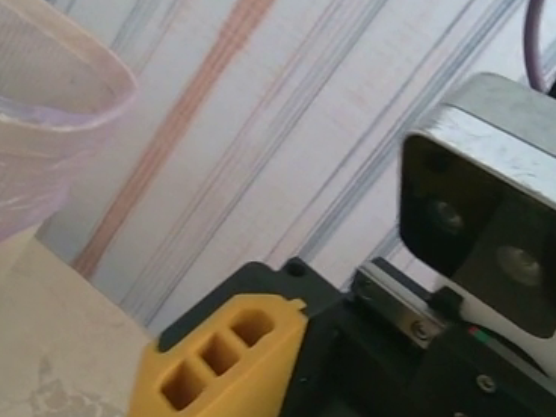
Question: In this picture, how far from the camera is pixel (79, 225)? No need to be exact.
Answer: 80 cm

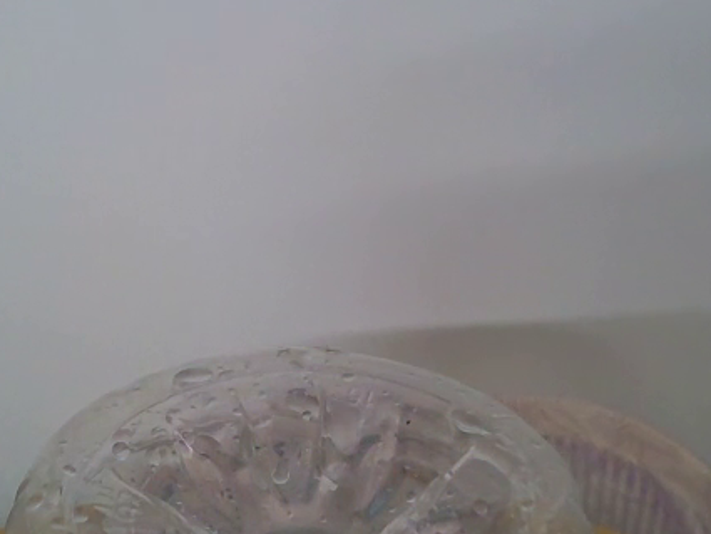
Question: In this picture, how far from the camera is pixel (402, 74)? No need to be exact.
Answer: 35 cm

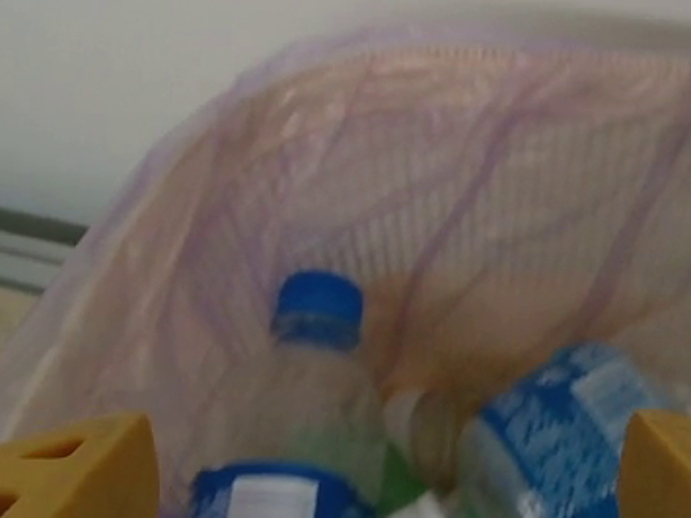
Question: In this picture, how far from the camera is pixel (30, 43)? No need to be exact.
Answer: 52 cm

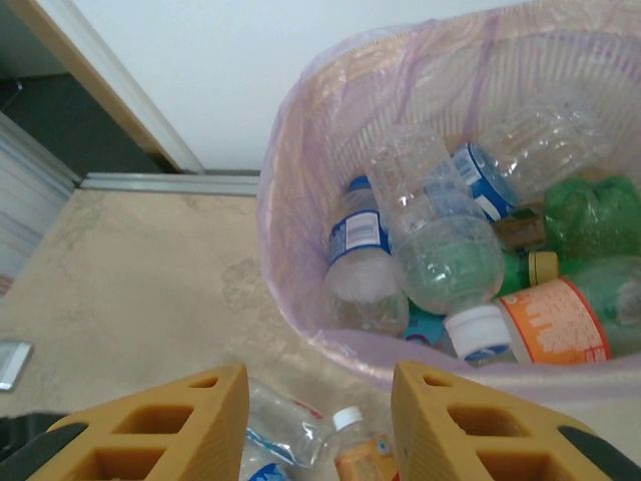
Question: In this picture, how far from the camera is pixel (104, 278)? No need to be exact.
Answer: 67 cm

